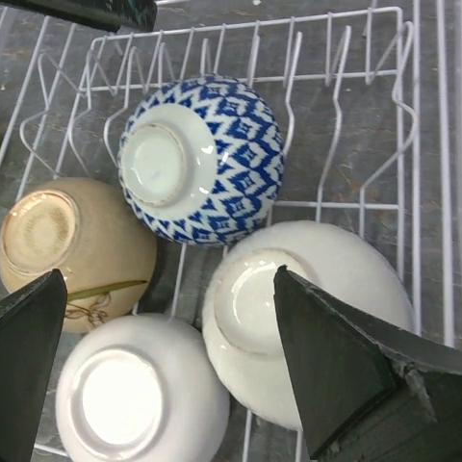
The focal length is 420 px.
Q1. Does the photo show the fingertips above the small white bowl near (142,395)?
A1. yes

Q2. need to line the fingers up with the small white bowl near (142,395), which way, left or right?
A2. left

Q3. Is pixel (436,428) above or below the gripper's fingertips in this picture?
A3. below

